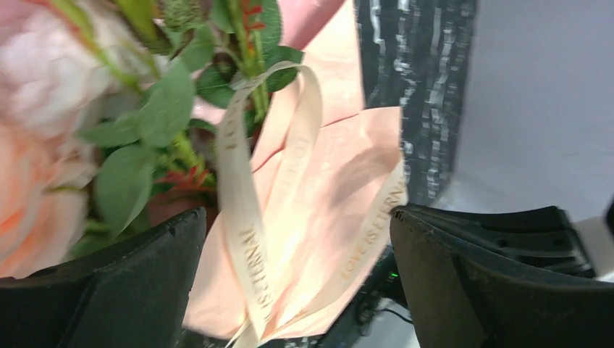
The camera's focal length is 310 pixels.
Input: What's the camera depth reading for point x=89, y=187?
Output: approx. 13.3 cm
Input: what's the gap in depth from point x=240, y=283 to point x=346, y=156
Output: approx. 9.4 cm
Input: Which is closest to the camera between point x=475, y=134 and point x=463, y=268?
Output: point x=463, y=268
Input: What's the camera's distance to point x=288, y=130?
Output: approx. 24.8 cm
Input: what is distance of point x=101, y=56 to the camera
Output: approx. 11.5 cm
